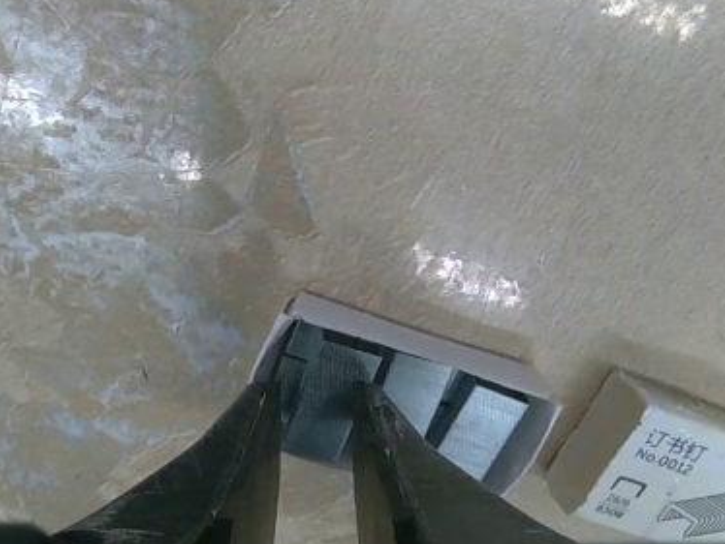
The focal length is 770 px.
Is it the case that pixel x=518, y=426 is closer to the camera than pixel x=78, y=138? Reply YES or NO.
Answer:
NO
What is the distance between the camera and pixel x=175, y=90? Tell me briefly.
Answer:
13.6 centimeters.
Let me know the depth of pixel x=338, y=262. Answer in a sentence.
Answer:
It's roughly 15.1 centimeters from the lens.
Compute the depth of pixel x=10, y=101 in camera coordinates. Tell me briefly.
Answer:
About 13.4 centimeters from the camera.
